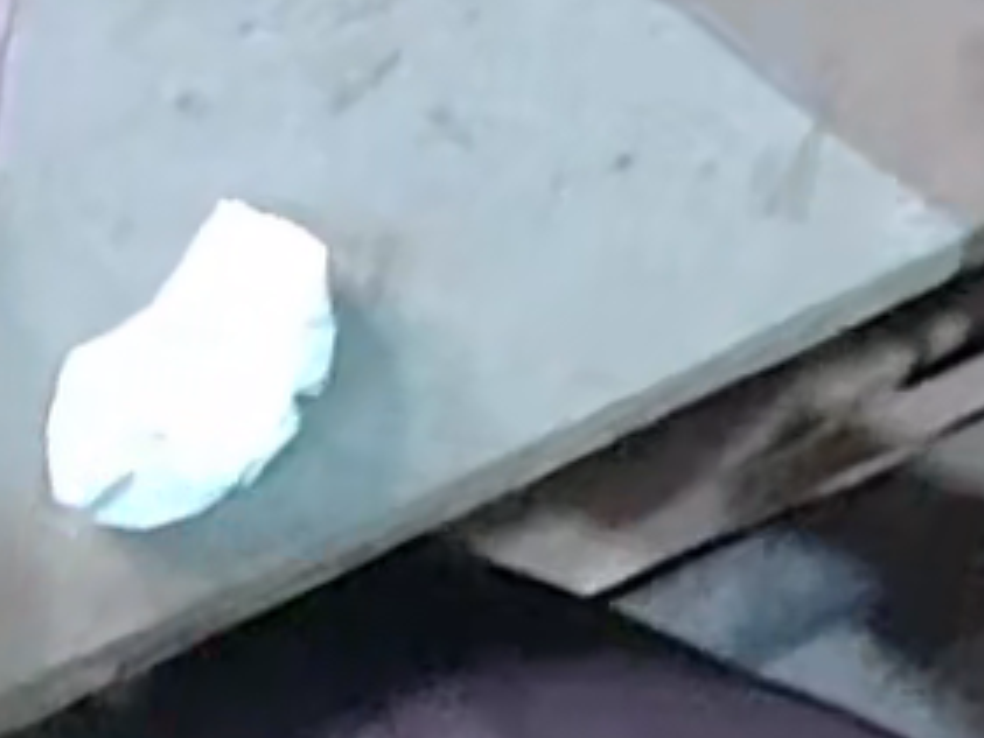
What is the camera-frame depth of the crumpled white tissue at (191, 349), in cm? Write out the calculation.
Edges: (60, 509), (326, 244)
Real span parallel to the image plane ≈ 8.6 cm
Apparent span = sqrt((326 - 60)^2 + (509 - 244)^2) = 375 px
Focal length ≈ 2040 px
Depth = focal length * real span / apparent span = 2040 * 8.6 / 375 = 46.8 cm
